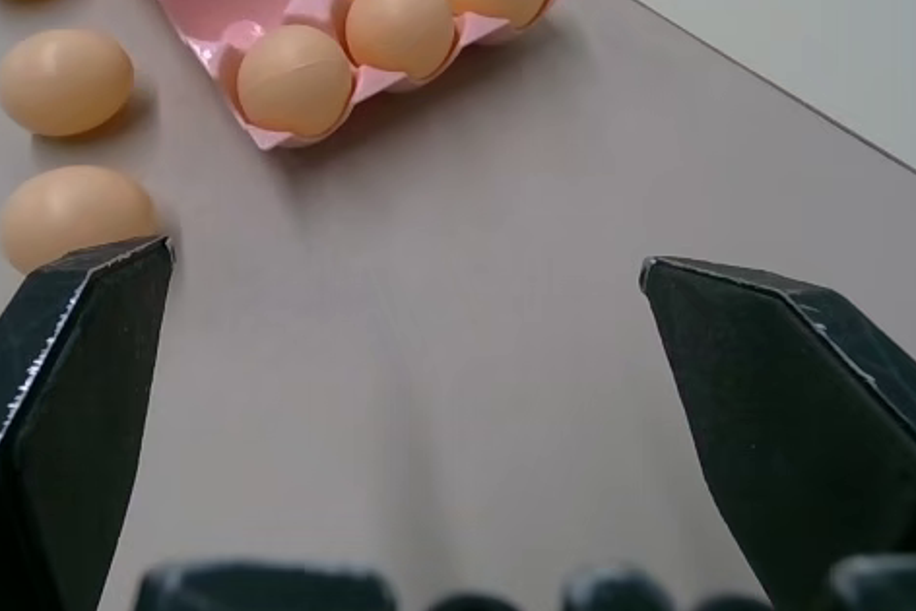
How much is the width of the smooth tan oval egg at (295, 76)? Tell me briefly. Answer: Somewhere near 3.8 centimetres.
What's the camera depth reading for the smooth tan oval egg at (295, 76)? Tell me briefly. Answer: 24.8 centimetres from the camera.
